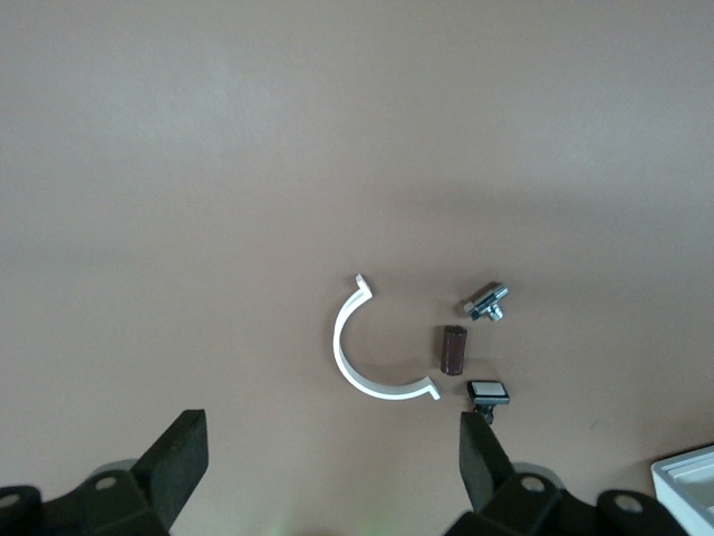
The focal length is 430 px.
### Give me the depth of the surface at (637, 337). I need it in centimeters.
It's about 59.0 cm away.

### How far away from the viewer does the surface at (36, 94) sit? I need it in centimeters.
About 48.7 cm.

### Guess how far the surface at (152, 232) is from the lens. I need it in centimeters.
53.4 cm.

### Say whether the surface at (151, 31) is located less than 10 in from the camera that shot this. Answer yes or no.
No.

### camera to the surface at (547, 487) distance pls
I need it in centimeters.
10.2 cm or so.

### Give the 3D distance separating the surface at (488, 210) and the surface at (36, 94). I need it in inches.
Straight line: 21.4 in.

